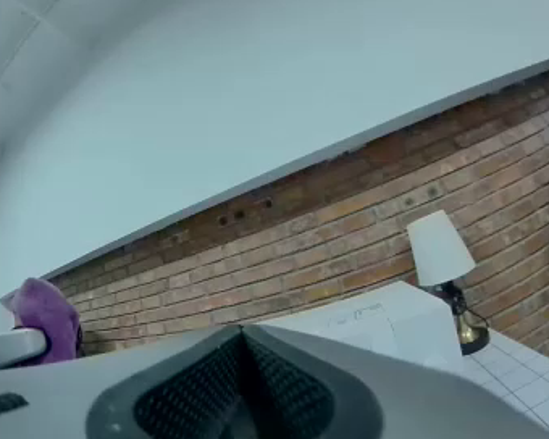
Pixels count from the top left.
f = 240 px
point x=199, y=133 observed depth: 87.5 cm
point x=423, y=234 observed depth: 61.8 cm
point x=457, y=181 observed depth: 73.0 cm
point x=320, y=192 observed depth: 85.6 cm
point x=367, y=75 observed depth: 72.5 cm
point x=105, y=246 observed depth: 94.5 cm
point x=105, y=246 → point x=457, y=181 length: 141.3 cm
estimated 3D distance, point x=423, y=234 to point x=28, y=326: 78.1 cm
